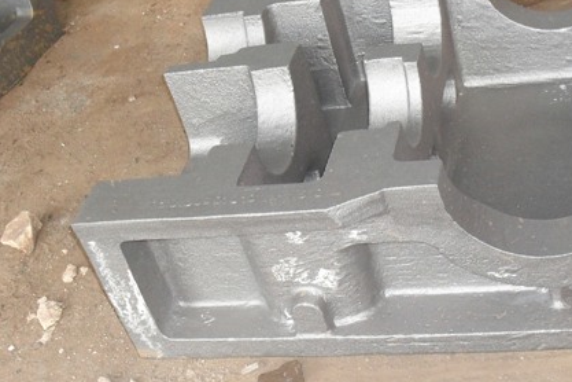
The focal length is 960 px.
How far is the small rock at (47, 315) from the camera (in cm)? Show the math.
Endpoints: (45, 296), (45, 330)
Real size ~ 6.4 cm
Size in pixels = 330 - 296 = 34 px
Depth = focal length * real size / size in pixels = 960 * 6.4 / 34 = 180.7 cm
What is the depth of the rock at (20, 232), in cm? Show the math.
Endpoints: (29, 211), (14, 249)
Real size ~ 8.4 cm
Size in pixels = sqrt((29 - 14)**2 + (249 - 211)**2) = 41 px
Depth = focal length * real size / size in pixels = 960 * 8.4 / 41 = 196.7 cm
